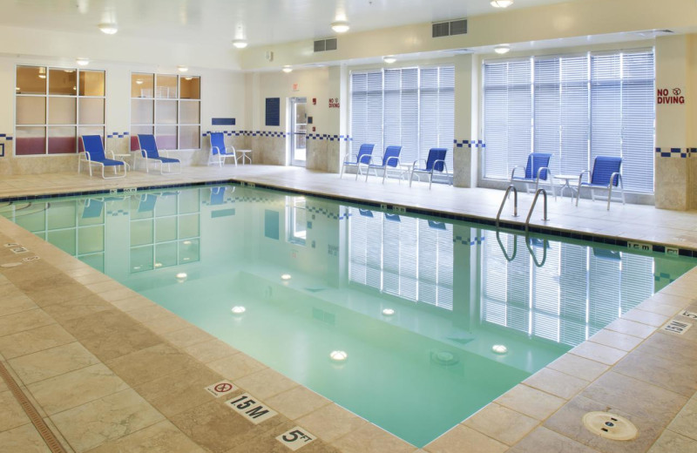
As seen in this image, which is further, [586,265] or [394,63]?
[394,63]

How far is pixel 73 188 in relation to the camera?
10023mm

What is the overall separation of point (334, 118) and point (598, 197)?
19.9 feet

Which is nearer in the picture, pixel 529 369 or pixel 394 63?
pixel 529 369

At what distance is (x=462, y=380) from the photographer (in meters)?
3.46

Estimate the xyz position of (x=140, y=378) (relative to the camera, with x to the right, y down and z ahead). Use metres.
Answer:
(-1.01, 0.74, 2.93)

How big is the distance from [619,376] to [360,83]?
10.9 m

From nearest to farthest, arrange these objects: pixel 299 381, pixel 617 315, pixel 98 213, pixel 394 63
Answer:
pixel 299 381, pixel 617 315, pixel 98 213, pixel 394 63

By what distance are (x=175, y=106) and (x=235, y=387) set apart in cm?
1254

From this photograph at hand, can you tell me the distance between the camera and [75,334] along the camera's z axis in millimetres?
3525

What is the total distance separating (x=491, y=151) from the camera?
36.0 ft

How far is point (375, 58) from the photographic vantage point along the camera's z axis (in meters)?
11.4

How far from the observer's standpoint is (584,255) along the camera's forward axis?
20.9ft

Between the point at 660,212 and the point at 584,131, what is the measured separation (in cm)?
202

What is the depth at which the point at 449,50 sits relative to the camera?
10.1m

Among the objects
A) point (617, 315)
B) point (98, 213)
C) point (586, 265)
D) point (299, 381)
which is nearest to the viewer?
point (299, 381)

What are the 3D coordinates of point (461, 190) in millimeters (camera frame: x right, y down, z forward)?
(2010, -644, 10719)

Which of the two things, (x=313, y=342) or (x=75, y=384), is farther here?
(x=313, y=342)

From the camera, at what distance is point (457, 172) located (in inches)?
439

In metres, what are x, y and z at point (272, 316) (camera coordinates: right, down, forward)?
(-0.58, 0.68, 4.54)

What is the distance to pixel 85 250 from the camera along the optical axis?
6418mm

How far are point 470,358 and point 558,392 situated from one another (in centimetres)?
91

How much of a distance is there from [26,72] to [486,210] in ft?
31.5
